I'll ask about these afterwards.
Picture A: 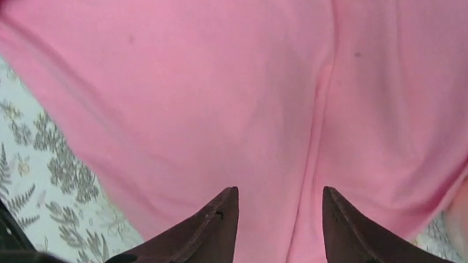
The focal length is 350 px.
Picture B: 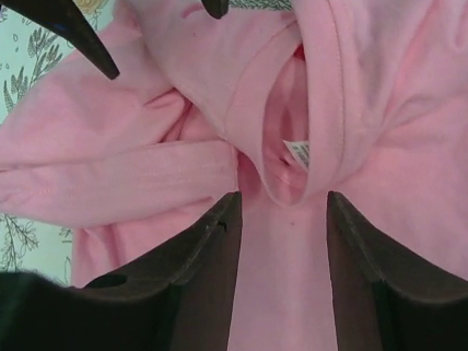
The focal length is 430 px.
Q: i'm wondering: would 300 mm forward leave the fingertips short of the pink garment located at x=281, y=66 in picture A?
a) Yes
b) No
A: b
